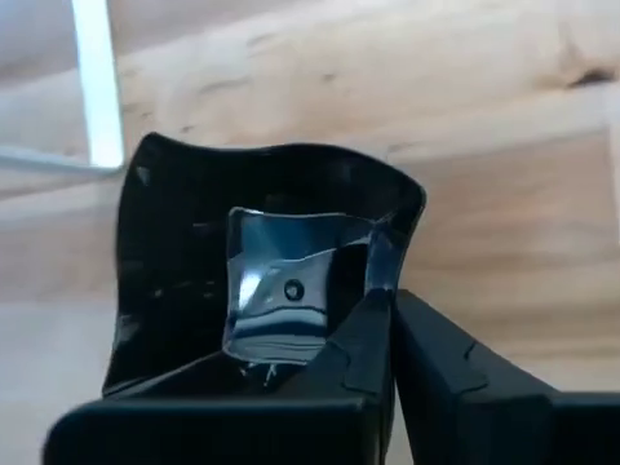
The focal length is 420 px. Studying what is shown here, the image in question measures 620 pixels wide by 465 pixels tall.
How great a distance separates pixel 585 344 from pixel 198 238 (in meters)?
0.120

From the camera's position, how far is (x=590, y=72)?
109 mm

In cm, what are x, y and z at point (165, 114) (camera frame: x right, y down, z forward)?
(-5.3, -4.4, 16.2)

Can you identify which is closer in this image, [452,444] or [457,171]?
[452,444]

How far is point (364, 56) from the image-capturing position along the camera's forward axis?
13.3 cm

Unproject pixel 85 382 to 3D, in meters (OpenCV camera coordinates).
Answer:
(-0.093, 0.063, 0.184)

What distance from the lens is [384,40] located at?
0.130 meters

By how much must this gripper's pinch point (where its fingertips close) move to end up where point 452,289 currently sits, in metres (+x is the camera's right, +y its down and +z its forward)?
(0.022, -0.001, 0.018)

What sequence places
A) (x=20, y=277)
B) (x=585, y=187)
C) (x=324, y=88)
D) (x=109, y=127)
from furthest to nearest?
(x=20, y=277) → (x=109, y=127) → (x=324, y=88) → (x=585, y=187)

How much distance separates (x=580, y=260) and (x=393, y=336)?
66mm

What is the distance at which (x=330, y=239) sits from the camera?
0.394 feet

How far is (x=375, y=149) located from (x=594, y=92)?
6.5 centimetres

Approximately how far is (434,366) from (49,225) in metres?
0.180

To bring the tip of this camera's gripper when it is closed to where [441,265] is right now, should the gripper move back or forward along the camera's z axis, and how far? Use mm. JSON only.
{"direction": "forward", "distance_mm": 19}

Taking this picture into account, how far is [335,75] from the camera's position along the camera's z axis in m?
0.137

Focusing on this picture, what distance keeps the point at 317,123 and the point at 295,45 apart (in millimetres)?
27

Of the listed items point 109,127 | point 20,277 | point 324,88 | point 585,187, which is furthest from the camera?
point 20,277

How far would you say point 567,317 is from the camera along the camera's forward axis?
113 mm

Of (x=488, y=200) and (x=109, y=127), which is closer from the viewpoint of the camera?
(x=488, y=200)

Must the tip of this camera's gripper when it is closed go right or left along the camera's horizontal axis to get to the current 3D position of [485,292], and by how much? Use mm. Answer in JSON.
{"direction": "right", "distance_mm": 31}

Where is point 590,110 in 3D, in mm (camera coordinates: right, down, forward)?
(79, -34, 109)

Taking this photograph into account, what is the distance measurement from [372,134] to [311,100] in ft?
0.080

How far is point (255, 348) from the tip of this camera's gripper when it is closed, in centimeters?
4.3

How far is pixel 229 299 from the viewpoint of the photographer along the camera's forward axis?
0.129 metres

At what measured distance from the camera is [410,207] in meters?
0.119

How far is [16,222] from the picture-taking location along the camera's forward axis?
196mm

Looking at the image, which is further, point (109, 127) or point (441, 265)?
point (109, 127)
